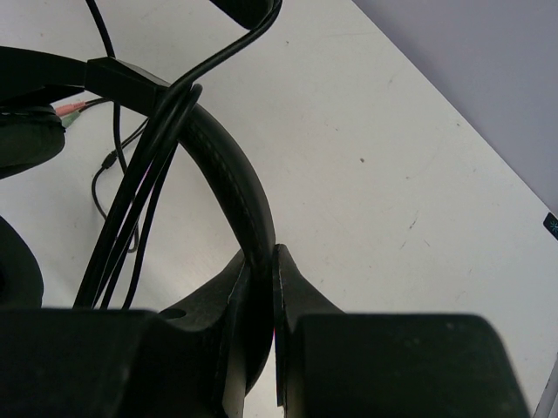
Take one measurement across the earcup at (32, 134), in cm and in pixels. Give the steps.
Actual span ≈ 2.3 cm
Opposite edges: (32, 106), (32, 167)
Apparent span = 167 - 106 = 61 px
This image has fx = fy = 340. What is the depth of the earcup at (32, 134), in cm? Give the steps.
Distance = focal length × actual span / apparent span = 340 × 2.3 / 61 = 12.8 cm
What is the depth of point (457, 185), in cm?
51.5
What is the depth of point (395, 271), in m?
0.439
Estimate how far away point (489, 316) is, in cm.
46.0
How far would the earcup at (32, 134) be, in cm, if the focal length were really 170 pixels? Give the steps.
Distance = focal length × actual span / apparent span = 170 × 2.3 / 61 = 6.4 cm
